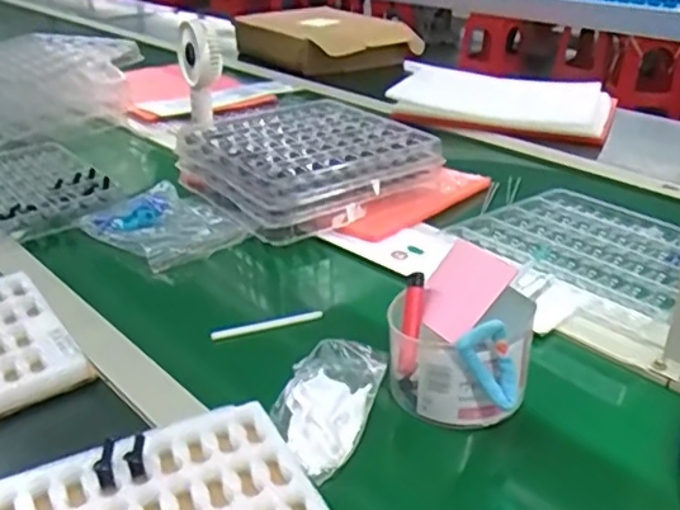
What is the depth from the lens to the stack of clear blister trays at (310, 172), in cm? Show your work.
Edges: (187, 187), (434, 135)
Physical size across the view ≈ 33.1 cm
Size in the image = √((434 − 187)² + (187 − 135)²) = 252 px
Focal length ≈ 730 px
Depth = focal length × physical size ÷ size in the image = 730 × 33.1 ÷ 252 = 95.9 cm
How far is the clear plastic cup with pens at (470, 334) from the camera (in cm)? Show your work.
Edges: (460, 239), (460, 428)
Physical size across the view ≈ 14.9 cm
Size in the image = 428 − 239 = 189 px
Depth = focal length × physical size ÷ size in the image = 730 × 14.9 ÷ 189 = 57.6 cm
